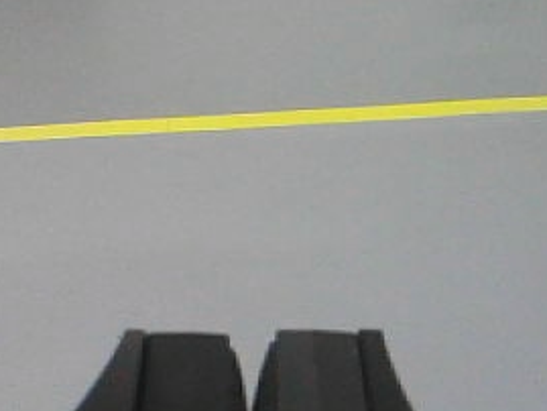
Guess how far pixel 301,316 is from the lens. Approximately 1.45 m.
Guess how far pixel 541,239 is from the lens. Approximately 1.58 m.
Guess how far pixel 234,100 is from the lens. Approximately 1.99 m.
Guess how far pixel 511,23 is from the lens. Approximately 2.21 m.
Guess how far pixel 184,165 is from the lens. Approximately 1.81 m.
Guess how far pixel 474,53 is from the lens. Approximately 2.10 m.
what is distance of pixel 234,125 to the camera Approximately 1.91 m.
